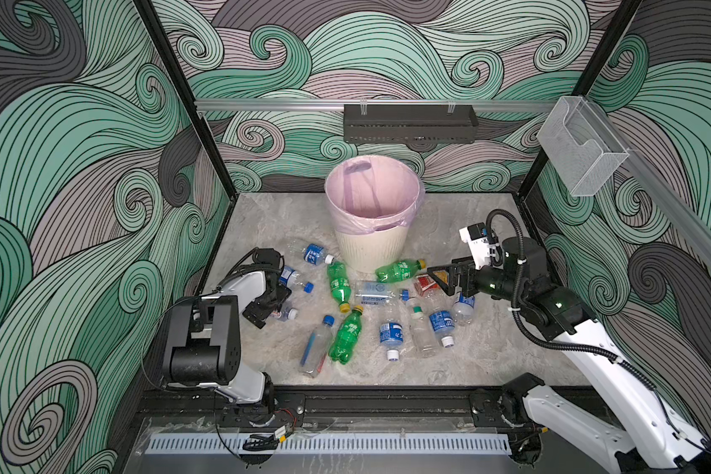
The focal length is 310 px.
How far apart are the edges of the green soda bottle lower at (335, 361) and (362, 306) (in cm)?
16.3
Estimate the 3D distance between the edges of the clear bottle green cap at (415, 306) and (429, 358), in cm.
13.9
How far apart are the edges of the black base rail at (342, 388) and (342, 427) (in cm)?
8.4
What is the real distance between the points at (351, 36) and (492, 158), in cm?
67.5
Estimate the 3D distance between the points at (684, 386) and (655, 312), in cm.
15.3
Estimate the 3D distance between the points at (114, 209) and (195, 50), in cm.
49.0
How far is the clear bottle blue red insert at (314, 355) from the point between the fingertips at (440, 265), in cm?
42.8
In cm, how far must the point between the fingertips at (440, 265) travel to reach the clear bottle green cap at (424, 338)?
27.9
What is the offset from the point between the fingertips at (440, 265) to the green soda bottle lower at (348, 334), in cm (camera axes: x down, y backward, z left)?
20.0, -10.1, 22.1
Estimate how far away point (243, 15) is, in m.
0.796
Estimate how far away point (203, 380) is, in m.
0.454
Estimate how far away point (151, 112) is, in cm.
81.0
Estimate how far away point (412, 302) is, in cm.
91.3
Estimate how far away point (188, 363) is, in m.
0.444
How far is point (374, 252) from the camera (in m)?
0.899
